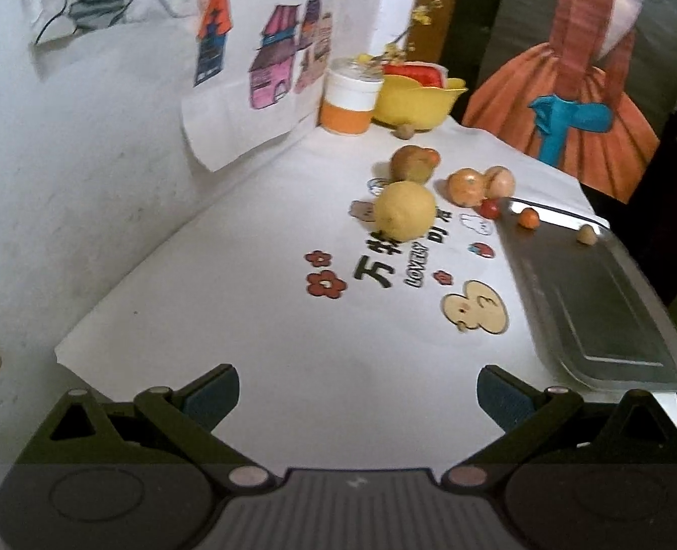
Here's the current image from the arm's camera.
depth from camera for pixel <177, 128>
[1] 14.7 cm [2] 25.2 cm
2
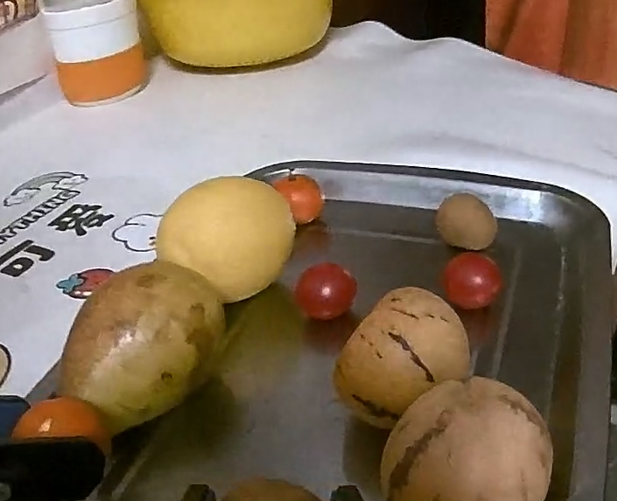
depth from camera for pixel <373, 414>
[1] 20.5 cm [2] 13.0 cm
1
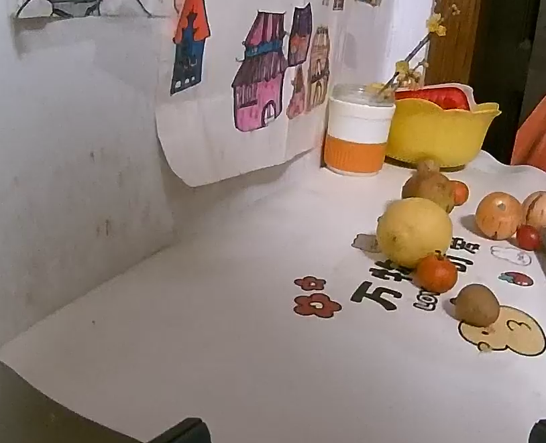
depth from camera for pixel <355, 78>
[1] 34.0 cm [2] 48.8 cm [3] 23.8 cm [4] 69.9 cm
4
